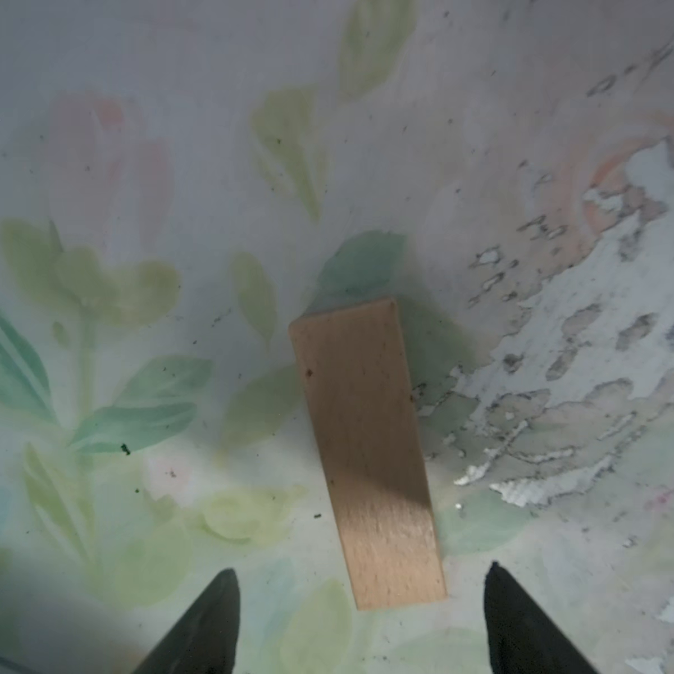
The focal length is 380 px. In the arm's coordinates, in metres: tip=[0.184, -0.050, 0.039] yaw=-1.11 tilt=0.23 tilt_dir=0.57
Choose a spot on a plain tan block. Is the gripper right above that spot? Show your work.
Plain tan block: at (367, 455)
Going straight down, the gripper lands at: (361, 531)
Error right in the image ~ 0.001 m
Error up in the image ~ 0.023 m
Image right, in the arm's axes = (cos(yaw), sin(yaw)) = (cos(-1.11), sin(-1.11)) = (0.445, -0.896)
Image up, in the arm's axes = (-sin(yaw), cos(yaw)) = (0.896, 0.445)
Move = error right * image right + error up * image up = 0.001 * (0.445, -0.896) + 0.023 * (0.896, 0.445) = (0.021, 0.009) m
Target = tip + move = (0.184, -0.050) + (0.021, 0.009) = (0.205, -0.041) m
Length of the move = sqrt(0.021**2 + 0.009**2) = 0.023 m
Lined up (within 0.02 m)? 0.023 >= 0.02, so no
